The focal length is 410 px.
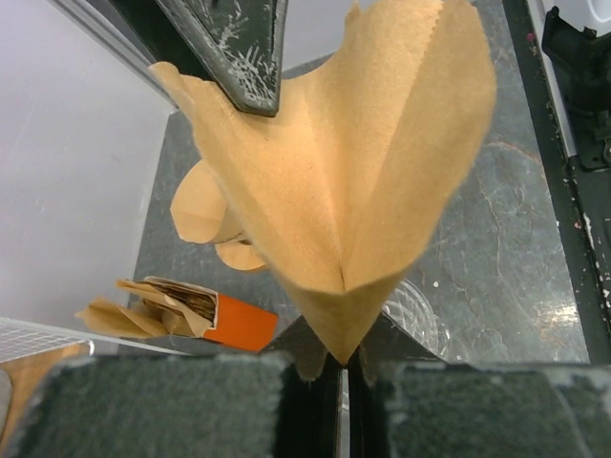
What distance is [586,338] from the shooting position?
402 millimetres

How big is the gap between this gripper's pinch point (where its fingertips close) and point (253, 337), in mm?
434

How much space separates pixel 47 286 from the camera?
67.4 centimetres

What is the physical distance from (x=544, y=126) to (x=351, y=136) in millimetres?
496

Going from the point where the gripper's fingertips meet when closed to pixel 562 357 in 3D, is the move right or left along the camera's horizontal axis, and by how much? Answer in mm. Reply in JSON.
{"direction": "right", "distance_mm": 255}

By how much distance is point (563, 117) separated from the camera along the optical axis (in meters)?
0.494

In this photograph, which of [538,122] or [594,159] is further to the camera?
[538,122]

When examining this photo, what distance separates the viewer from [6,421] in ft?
1.307

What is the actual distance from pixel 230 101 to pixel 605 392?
0.424ft

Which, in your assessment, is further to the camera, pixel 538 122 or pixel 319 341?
pixel 538 122

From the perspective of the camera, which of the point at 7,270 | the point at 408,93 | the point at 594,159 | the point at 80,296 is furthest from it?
the point at 80,296

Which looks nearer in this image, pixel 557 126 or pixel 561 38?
pixel 561 38

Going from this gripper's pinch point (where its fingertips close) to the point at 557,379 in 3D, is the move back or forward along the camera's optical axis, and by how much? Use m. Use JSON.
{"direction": "back", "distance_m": 0.118}

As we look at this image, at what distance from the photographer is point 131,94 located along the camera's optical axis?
876mm

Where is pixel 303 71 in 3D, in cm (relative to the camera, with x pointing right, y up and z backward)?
(-0.3, 30.2, -79.1)

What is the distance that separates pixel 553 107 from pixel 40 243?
0.773 m

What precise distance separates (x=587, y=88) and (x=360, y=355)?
49.4cm

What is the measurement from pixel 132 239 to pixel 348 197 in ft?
2.533

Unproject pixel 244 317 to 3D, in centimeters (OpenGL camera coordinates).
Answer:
(-7.6, -11.3, -53.8)

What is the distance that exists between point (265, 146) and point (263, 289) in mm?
515

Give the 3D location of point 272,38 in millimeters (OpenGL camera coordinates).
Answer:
(-11, 64, -141)

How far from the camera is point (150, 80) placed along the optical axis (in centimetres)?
91.5

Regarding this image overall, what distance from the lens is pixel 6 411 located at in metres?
0.399

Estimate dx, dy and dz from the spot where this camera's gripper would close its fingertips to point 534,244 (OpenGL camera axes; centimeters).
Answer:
(25.5, 0.0, -31.1)

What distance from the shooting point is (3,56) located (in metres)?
0.680

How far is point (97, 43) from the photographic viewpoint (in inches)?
32.23

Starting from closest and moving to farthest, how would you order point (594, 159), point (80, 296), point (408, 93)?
point (408, 93)
point (594, 159)
point (80, 296)
